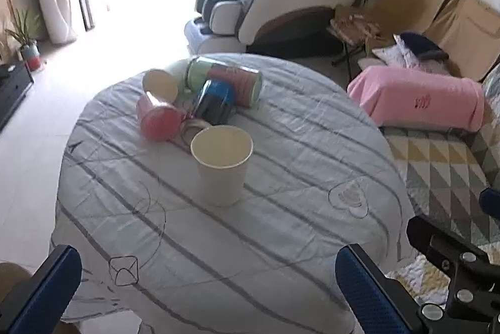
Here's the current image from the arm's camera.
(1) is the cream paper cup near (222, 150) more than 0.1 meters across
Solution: No.
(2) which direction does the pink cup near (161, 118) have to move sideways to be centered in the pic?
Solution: Right.
